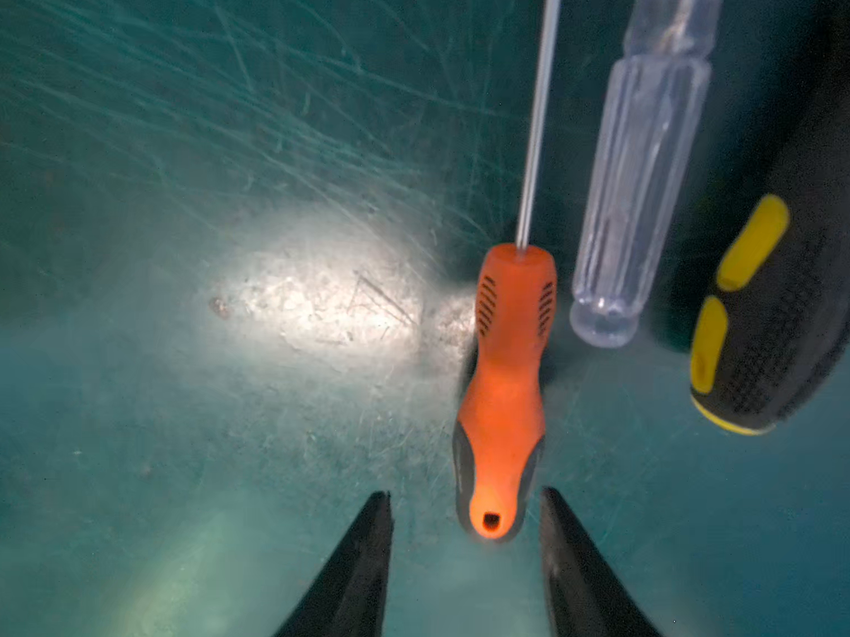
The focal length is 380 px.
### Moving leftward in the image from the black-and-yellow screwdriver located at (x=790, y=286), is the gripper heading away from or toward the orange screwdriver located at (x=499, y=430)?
toward

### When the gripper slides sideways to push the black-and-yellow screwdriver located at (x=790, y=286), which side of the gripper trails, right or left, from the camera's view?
left

